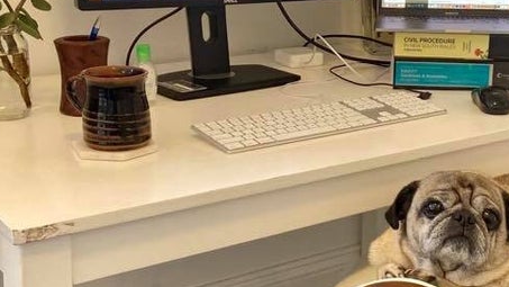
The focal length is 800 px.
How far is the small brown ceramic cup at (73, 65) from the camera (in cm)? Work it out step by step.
Edges: (79, 34), (79, 116)
Actual span ≈ 13.9 cm
Span in pixels = 116 − 34 = 82 px
Distance = focal length × actual span ÷ span in pixels = 800 × 13.9 ÷ 82 = 135.6 cm
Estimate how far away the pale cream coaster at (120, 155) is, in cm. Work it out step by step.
Edges: (74, 151), (156, 151)
Actual span ≈ 11.4 cm
Span in pixels = 156 − 74 = 82 px
Distance = focal length × actual span ÷ span in pixels = 800 × 11.4 ÷ 82 = 111.2 cm
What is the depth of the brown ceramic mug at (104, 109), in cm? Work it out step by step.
Edges: (109, 66), (109, 152)
Actual span ≈ 12.1 cm
Span in pixels = 152 − 66 = 86 px
Distance = focal length × actual span ÷ span in pixels = 800 × 12.1 ÷ 86 = 112.6 cm
